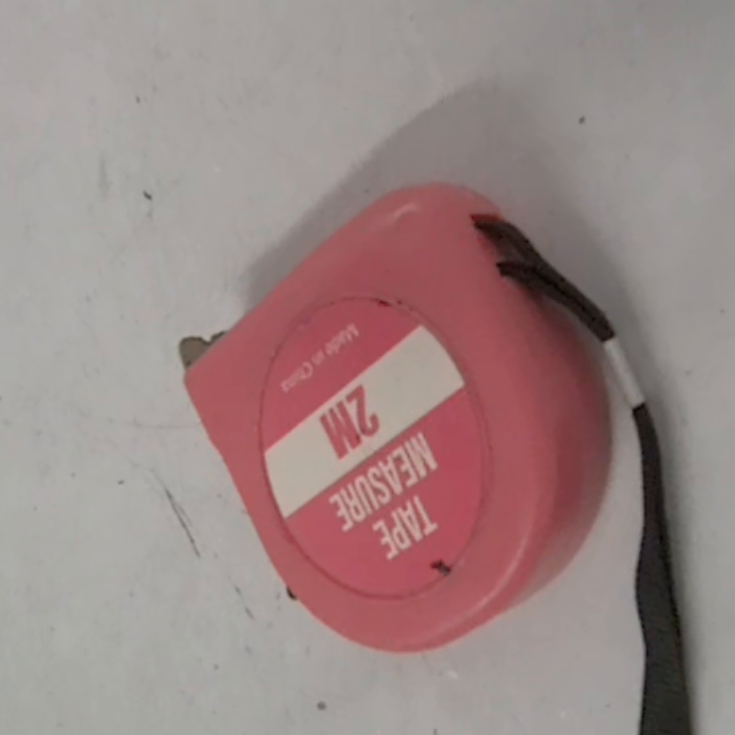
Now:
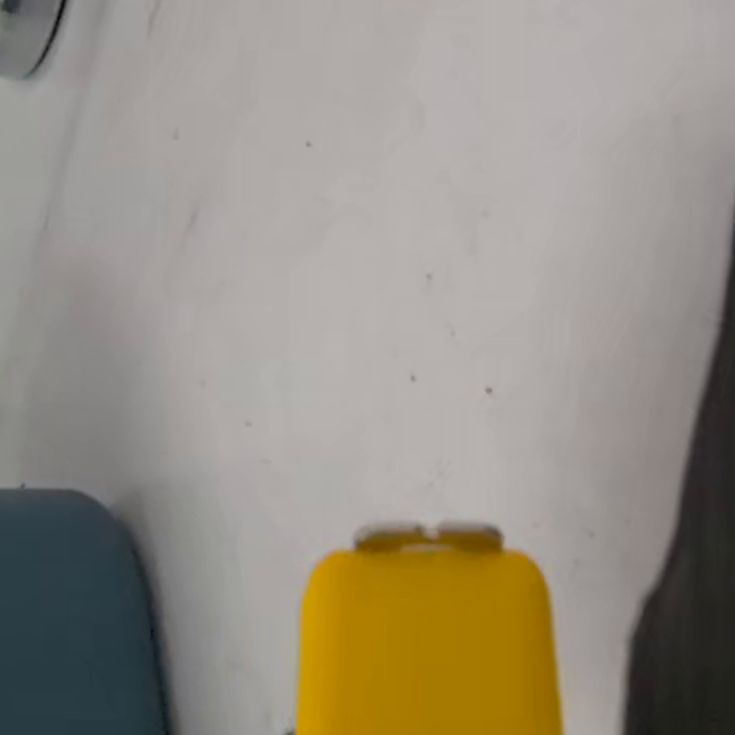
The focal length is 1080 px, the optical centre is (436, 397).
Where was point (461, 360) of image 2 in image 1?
out of view
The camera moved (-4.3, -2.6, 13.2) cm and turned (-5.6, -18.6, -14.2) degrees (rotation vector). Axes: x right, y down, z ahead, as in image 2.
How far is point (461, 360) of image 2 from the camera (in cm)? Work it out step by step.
In image 1: out of view, so can't triangulate
Depth ≈ 16.4 cm
